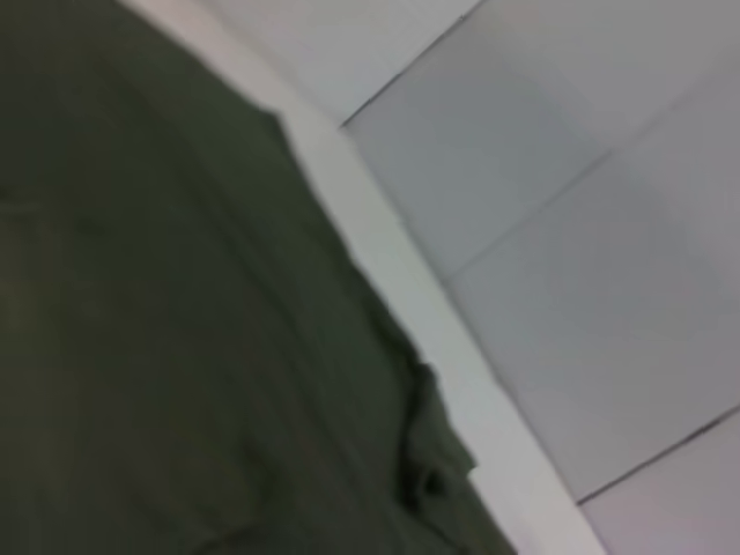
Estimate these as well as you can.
Pixel <57, 272> lies at roughly 32.1 centimetres from the camera.
The distance of pixel <498, 230> from pixel <57, 272> is about 82.7 centimetres.
Measured from the camera, the farther of pixel <502, 294> and pixel <402, 117> is pixel <402, 117>.
The distance from the camera to pixel <735, 261> is 89.2 centimetres.
